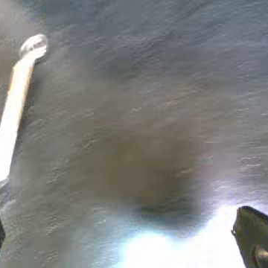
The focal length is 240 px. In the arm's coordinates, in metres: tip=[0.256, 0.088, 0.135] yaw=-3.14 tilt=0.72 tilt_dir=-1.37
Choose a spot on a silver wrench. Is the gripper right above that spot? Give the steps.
Silver wrench: pixel (10, 127)
Spot straight below the gripper: (143, 207)
Error right in the image ≈ -0.145 m
Error up in the image ≈ 0.077 m
Image right, in the arm's axes = (cos(yaw), sin(yaw)) = (cos(-3.14), sin(-3.14)) = (-1.000, -0.002)
Image up, in the arm's axes = (-sin(yaw), cos(yaw)) = (0.002, -1.000)
Move = error right * image right + error up * image up = -0.145 * (-1.000, -0.002) + 0.077 * (0.002, -1.000) = (0.145, -0.077) m
New position = tip + move = (0.256, 0.088) + (0.145, -0.077) = (0.401, 0.011) m
Length of the move = sqrt(0.145^2 + (-0.077)^2) = 0.164 m
Lined up (within 0.02 m)? 0.164 >= 0.02, so no
